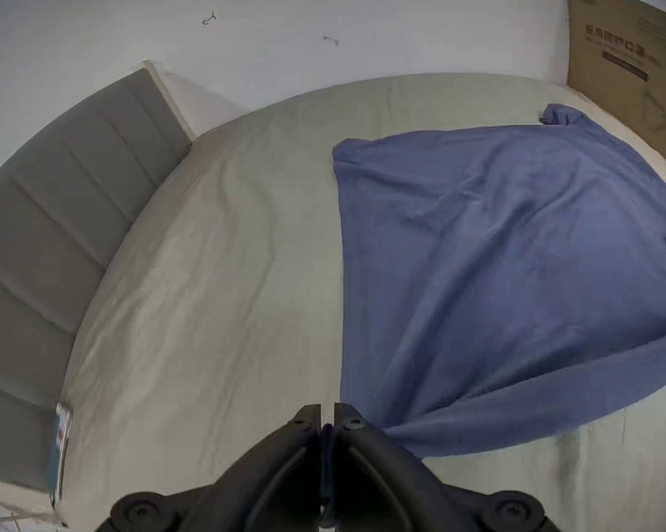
* **distance camera to the surface at x=303, y=170 (m):** 0.395
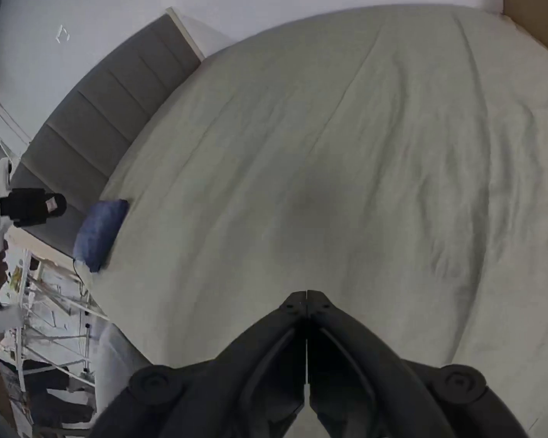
* **distance camera to the surface at x=339, y=265 (m):** 0.197
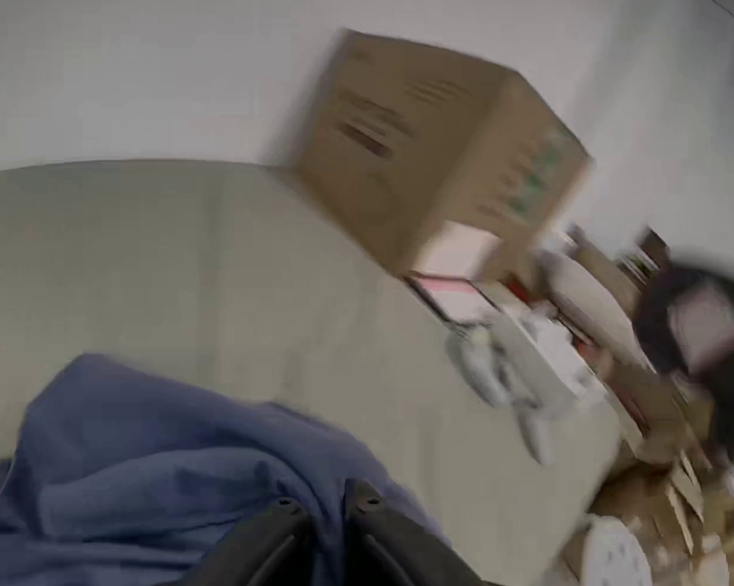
* **distance camera to the surface at x=519, y=115 (m):** 0.558
